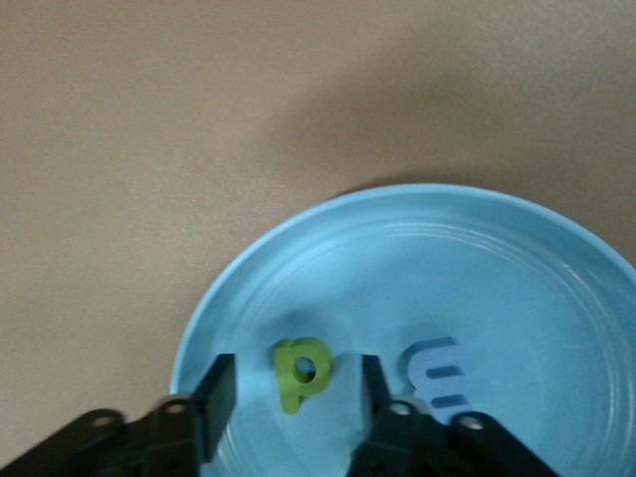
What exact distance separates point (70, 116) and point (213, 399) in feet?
0.448

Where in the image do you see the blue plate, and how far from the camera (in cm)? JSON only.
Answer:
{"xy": [556, 299], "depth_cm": 15.3}

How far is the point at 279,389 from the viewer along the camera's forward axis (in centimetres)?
16.8

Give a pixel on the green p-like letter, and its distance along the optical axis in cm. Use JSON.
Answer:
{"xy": [300, 373], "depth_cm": 17.0}

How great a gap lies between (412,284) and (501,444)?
0.240ft

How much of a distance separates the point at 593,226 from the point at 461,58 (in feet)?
0.284

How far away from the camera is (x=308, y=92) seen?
0.513 ft

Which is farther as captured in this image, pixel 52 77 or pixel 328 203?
pixel 52 77

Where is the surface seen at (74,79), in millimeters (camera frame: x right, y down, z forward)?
(-106, -70, 164)

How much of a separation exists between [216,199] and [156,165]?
3.0 centimetres

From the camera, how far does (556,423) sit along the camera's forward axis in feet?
0.544

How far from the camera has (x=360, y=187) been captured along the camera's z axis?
16.2 cm

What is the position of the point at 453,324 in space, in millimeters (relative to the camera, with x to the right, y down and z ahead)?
(57, 35, 164)

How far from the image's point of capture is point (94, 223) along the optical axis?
0.575ft

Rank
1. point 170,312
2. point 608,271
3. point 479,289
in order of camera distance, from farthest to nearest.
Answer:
point 170,312 → point 479,289 → point 608,271

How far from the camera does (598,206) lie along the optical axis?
6.07 inches

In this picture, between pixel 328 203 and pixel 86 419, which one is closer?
pixel 86 419

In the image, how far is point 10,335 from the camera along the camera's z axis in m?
0.191

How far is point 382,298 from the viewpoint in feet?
0.540
